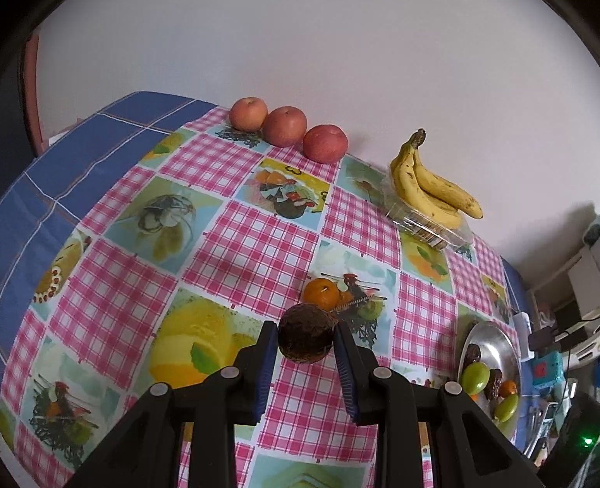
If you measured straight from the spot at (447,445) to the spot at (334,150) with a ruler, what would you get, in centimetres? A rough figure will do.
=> That's roughly 40 cm.
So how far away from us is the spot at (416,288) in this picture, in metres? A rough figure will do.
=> 0.30 m from the camera.
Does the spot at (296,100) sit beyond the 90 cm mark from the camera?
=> No.
